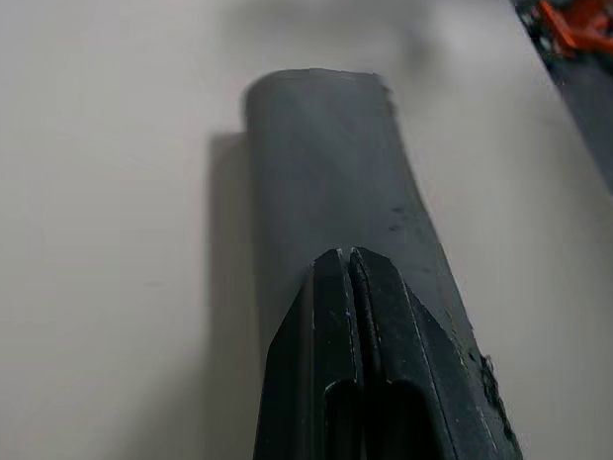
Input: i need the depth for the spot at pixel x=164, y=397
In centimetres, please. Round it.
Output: approx. 11 centimetres
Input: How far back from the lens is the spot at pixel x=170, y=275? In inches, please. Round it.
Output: approx. 5 inches
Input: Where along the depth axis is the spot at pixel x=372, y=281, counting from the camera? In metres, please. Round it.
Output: approx. 0.07 metres
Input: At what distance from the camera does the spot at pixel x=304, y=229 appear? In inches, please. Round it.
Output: approx. 4 inches
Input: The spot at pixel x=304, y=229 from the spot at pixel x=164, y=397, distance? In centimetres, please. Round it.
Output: approx. 6 centimetres
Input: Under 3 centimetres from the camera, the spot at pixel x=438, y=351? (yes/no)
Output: no
